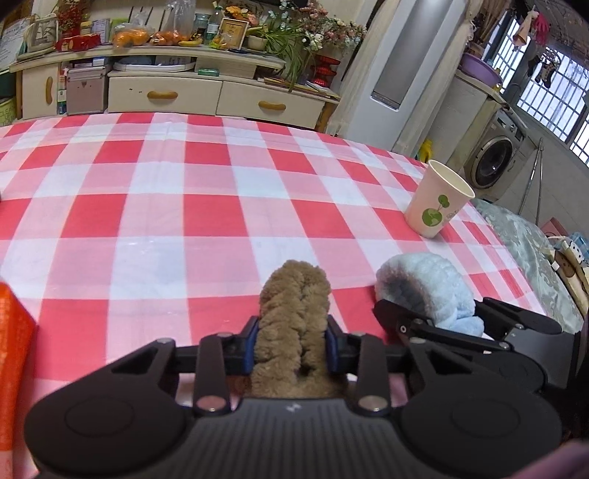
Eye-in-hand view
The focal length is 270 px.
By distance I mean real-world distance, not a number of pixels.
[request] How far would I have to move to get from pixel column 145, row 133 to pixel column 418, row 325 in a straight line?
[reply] approx. 35.0cm
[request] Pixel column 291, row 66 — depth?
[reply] approx. 107.8cm
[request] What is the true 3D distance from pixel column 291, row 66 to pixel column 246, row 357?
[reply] approx. 136.4cm
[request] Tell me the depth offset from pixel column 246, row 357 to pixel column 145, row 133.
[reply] approx. 18.1cm
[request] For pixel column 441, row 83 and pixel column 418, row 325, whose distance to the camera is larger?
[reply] pixel column 441, row 83
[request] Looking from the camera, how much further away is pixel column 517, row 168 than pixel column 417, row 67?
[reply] approx. 67.0cm
